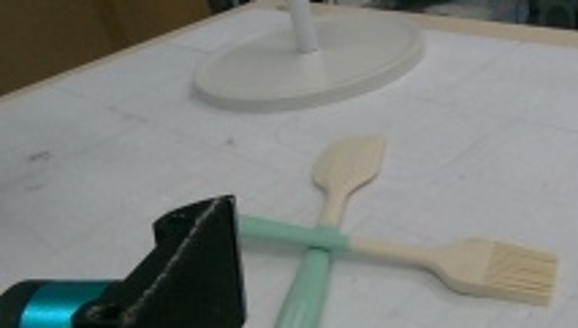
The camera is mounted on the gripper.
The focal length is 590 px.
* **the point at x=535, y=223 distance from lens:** 27.4 cm
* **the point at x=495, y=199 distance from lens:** 29.9 cm
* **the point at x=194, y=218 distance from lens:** 9.3 cm
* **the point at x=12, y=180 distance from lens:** 46.3 cm
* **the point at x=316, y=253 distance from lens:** 28.4 cm
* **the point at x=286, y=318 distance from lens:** 25.0 cm
